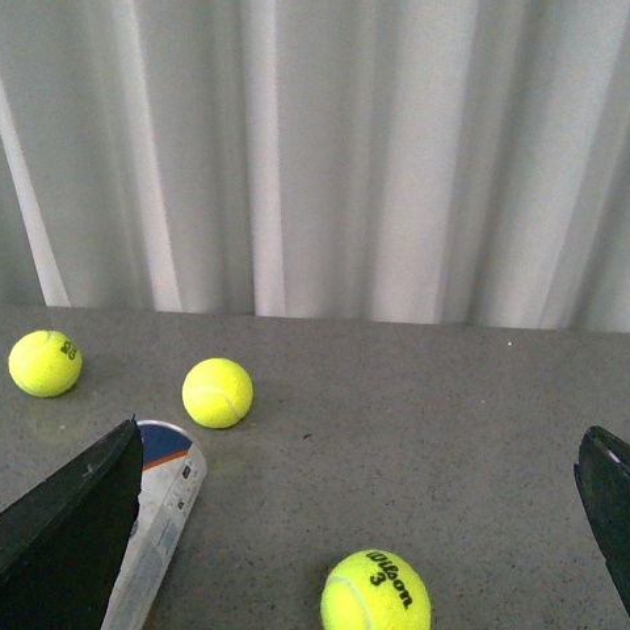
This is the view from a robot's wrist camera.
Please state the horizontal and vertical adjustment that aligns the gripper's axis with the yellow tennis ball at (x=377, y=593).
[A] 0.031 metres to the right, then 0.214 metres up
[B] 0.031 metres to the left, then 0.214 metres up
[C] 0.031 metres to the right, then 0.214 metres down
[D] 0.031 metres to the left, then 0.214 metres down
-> C
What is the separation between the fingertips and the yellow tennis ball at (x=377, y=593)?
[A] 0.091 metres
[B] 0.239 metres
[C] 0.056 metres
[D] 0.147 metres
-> B
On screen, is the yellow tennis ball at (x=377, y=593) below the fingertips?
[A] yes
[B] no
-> A
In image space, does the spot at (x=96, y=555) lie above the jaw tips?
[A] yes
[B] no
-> B
